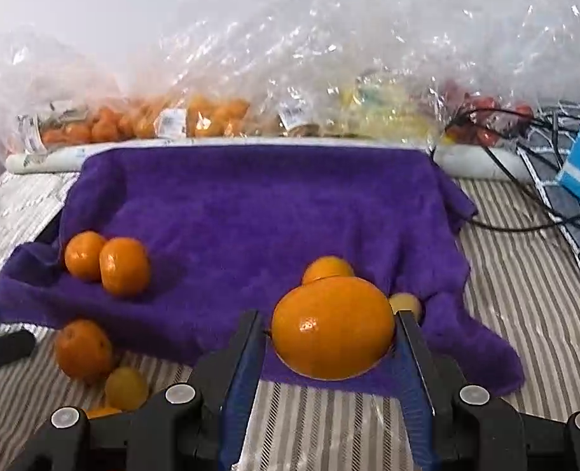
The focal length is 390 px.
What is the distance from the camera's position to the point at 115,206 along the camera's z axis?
1.202 feet

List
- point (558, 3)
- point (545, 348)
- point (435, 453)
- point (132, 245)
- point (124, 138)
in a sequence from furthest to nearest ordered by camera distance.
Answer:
point (124, 138) → point (558, 3) → point (132, 245) → point (545, 348) → point (435, 453)

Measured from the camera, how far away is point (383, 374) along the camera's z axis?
0.649 feet

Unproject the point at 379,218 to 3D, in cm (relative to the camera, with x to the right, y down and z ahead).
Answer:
(7.2, -1.4, 31.3)

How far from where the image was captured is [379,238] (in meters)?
0.296

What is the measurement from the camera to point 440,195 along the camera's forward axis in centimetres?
28.1

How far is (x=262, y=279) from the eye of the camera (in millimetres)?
280

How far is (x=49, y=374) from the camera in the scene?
0.761 ft

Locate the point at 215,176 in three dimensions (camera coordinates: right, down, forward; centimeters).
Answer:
(-7.3, -5.8, 37.9)

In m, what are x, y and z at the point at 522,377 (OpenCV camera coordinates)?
(0.135, 0.086, 0.191)

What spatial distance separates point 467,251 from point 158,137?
38.2 cm

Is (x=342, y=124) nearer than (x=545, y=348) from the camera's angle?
No

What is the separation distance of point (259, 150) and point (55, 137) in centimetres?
31.3

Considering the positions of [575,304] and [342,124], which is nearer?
[575,304]

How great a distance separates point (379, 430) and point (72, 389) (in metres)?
0.198

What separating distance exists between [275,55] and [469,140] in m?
0.238

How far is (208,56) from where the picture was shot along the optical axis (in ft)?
1.429

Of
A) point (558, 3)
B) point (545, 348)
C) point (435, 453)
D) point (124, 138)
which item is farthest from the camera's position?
point (124, 138)

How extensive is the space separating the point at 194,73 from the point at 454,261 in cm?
37.9

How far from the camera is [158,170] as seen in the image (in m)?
0.389

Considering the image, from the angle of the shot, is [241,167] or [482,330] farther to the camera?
[241,167]

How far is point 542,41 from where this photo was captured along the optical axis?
1.129 feet

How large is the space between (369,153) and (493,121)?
0.139 m
